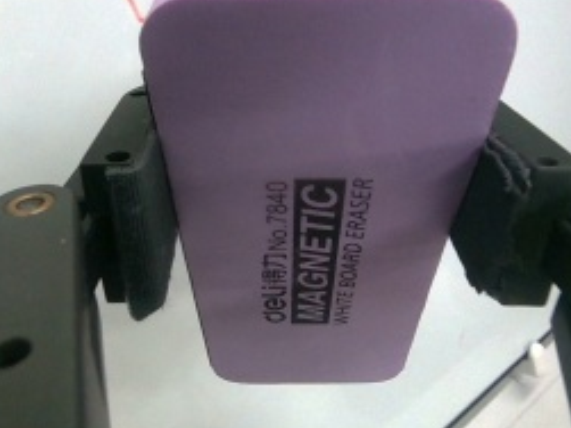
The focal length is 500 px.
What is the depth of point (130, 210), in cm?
7.9
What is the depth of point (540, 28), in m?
0.30
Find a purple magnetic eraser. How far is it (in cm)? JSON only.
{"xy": [326, 60], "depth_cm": 7.7}
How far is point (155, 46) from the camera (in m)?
0.07
